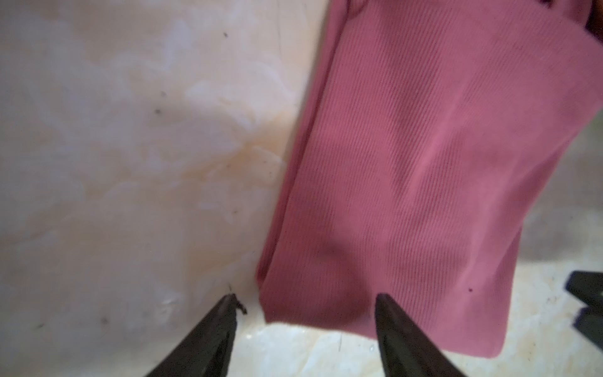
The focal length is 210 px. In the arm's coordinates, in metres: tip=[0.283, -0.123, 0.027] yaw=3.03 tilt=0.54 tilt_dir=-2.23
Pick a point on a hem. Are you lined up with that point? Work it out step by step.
Hem: at (327, 313)
Spot straight below the gripper: (298, 298)
Error right in the image ~ 0.014 m
Error up in the image ~ -0.007 m
Image right, in the arm's axes = (cos(yaw), sin(yaw)) = (cos(3.03), sin(3.03)) = (-0.994, 0.111)
Image up, in the arm's axes = (-sin(yaw), cos(yaw)) = (-0.111, -0.994)
Move = error right * image right + error up * image up = 0.014 * (-0.994, 0.111) + (-0.007) * (-0.111, -0.994) = (-0.013, 0.009) m
Goal = tip + move = (0.283, -0.123) + (-0.013, 0.009) = (0.270, -0.114) m
Length of the move = sqrt((-0.013)**2 + 0.009**2) = 0.016 m
Lined up (within 0.02 m)? 0.016 < 0.02, so yes
